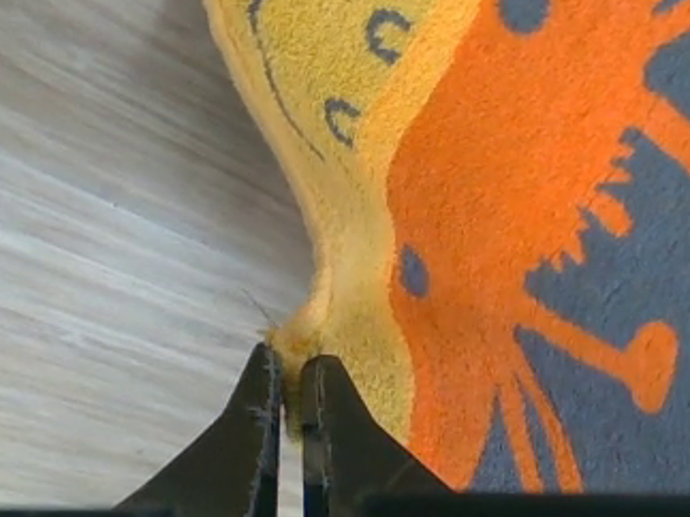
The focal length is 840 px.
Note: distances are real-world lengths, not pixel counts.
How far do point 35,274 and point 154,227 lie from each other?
1.38 inches

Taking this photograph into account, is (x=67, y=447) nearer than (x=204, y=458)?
No

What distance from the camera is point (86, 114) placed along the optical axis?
214 mm

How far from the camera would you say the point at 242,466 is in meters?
0.09

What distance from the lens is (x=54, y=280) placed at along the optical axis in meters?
0.23

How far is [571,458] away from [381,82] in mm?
182

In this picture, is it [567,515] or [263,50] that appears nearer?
[567,515]

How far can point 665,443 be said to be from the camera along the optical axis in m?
0.37

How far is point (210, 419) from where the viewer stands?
0.28 m

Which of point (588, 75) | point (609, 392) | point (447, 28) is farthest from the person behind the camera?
point (609, 392)

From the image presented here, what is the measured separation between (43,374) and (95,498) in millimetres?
52

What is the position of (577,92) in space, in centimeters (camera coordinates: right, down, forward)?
(7.8, -5.5, 28.3)

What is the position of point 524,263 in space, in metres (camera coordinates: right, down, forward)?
(0.064, 0.002, 0.304)

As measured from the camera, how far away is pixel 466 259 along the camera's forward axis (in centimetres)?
29.1

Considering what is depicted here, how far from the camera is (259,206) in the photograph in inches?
9.80

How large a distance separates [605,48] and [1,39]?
18.8 centimetres

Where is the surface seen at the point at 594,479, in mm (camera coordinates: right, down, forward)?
(104, 93, 354)

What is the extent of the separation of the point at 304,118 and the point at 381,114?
0.03m

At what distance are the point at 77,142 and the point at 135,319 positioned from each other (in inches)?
2.27

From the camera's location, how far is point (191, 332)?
0.843 feet

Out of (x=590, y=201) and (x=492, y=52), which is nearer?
(x=492, y=52)

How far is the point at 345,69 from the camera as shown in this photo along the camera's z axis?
0.792ft

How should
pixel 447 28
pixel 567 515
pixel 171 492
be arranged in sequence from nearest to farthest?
pixel 567 515
pixel 171 492
pixel 447 28
